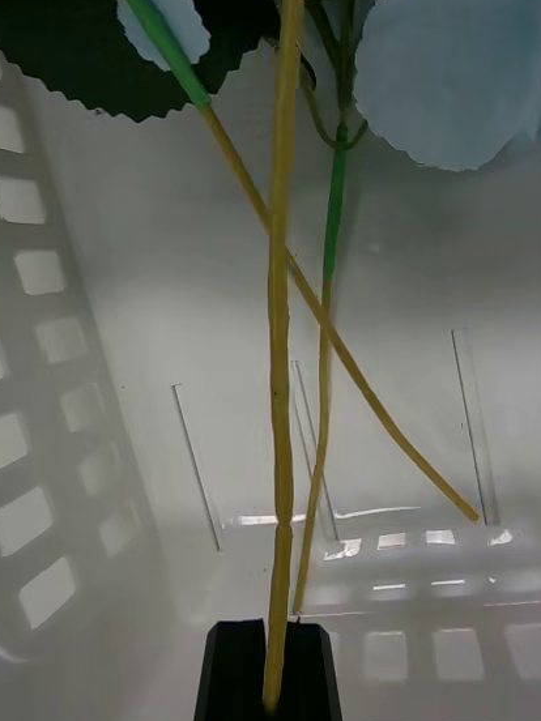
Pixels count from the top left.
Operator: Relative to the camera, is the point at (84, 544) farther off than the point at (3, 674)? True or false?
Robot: True.
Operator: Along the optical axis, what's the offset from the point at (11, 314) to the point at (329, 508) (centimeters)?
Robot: 3.1
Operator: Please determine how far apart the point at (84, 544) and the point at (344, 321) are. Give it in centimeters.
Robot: 12.1
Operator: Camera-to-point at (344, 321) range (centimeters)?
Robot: 18.4
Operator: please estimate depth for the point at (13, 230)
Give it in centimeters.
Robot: 17.6
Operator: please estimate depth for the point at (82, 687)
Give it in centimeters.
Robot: 16.4
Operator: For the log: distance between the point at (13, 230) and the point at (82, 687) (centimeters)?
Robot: 15.6
